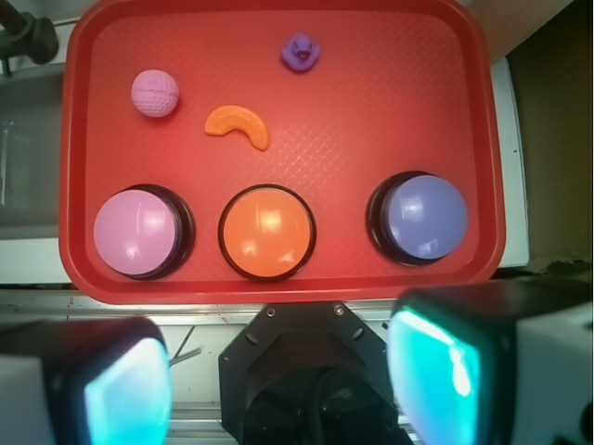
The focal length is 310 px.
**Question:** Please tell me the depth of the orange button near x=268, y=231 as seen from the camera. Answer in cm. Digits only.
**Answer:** 24.5

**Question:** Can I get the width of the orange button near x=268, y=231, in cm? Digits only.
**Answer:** 7.9

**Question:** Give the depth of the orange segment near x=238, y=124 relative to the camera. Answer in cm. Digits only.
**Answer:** 27.2

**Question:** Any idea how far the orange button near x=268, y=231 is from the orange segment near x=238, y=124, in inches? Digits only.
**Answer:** 4.0

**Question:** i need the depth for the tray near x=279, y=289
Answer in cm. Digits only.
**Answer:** 26.9

